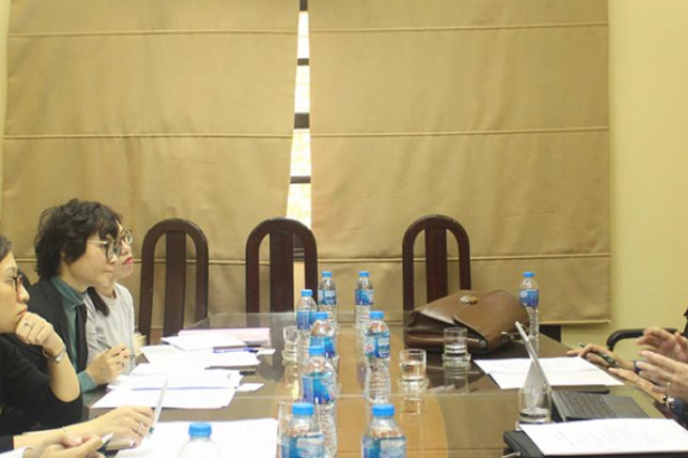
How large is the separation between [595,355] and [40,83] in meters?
3.27

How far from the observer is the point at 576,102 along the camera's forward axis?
4.86 meters

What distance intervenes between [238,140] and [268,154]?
174mm

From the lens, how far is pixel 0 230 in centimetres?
477

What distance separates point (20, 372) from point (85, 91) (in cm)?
271

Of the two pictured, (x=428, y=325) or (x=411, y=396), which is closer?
(x=411, y=396)

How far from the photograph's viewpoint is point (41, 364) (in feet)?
8.58

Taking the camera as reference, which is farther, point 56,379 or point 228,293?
point 228,293

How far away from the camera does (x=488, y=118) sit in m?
4.85

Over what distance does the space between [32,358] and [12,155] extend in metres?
2.51

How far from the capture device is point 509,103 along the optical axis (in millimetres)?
4860

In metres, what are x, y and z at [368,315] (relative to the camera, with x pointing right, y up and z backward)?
(0.08, -0.29, -3.12)

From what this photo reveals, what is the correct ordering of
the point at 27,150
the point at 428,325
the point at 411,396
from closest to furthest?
the point at 411,396 < the point at 428,325 < the point at 27,150

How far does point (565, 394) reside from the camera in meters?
2.19

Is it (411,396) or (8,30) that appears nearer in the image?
(411,396)

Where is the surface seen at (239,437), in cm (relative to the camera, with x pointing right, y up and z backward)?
(-21, -42, -188)

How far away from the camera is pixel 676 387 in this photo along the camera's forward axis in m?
2.23

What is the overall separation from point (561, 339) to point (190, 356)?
2.55 meters

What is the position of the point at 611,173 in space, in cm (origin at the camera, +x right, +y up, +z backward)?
(138, 28, -491)

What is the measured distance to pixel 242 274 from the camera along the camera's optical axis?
4848 millimetres

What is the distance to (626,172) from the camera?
492 cm

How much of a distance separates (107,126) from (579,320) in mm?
2631

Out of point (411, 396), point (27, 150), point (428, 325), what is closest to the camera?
point (411, 396)
